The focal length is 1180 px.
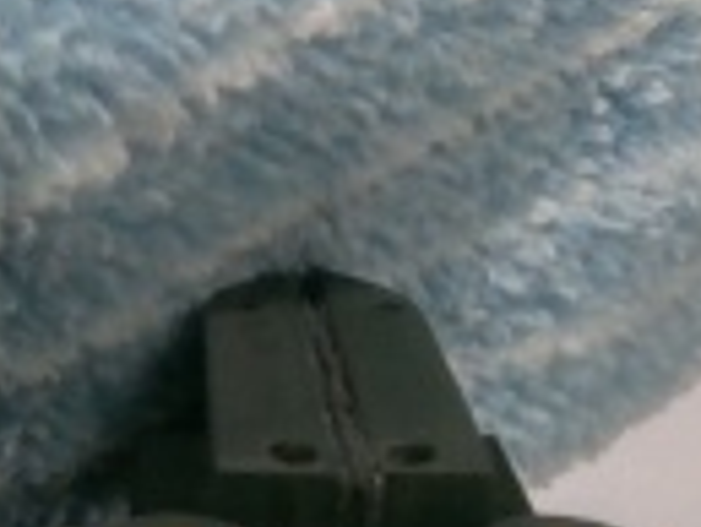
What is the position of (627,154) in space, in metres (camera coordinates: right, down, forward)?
(0.026, -0.010, 0.117)

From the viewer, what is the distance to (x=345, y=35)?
0.10m

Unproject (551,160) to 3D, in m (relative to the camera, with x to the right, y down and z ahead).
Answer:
(0.018, -0.009, 0.112)

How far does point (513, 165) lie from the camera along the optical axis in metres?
0.11

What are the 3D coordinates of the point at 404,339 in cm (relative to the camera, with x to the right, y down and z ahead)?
(0.4, 0.6, 9.4)

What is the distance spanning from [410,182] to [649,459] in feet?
1.14

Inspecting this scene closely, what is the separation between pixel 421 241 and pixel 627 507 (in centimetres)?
32.5

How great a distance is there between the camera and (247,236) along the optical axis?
9.8cm

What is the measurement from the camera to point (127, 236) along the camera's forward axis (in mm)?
92

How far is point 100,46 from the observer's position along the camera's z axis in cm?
8.5

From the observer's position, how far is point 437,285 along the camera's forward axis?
108mm

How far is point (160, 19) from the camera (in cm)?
8.7

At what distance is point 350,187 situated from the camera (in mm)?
101

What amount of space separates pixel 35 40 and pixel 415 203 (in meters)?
0.04

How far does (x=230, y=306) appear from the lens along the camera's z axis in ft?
0.32
